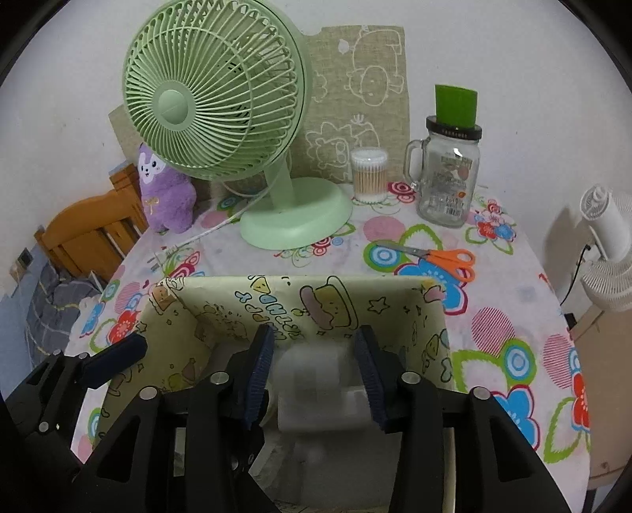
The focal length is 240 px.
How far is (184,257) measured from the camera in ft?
1.126

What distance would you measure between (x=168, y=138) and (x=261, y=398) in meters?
0.235

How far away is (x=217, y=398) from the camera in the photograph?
0.067 m

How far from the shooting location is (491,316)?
196mm

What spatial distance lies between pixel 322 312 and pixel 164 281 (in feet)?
0.397

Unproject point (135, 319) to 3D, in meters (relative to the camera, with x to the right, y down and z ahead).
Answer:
(-0.250, 0.069, 0.269)

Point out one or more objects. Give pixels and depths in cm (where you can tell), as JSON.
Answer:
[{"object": "cotton swab tub", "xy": [369, 174], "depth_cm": 32.3}, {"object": "white translucent box", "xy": [316, 391]}, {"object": "green fan", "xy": [221, 118], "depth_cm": 15.9}, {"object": "white fan", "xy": [608, 253]}]

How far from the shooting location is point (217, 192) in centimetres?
45.7

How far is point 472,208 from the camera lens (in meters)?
0.318

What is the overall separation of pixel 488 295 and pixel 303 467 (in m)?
0.241

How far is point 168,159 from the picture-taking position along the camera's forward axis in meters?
0.207

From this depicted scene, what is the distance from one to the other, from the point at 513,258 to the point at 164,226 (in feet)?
1.887

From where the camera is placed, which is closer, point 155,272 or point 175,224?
point 155,272

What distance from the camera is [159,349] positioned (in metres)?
0.150

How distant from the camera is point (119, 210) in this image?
453mm

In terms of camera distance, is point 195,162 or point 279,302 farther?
point 195,162

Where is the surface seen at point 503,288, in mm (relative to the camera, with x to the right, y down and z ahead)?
(214, 20, 214)

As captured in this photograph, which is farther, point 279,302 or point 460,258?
point 460,258
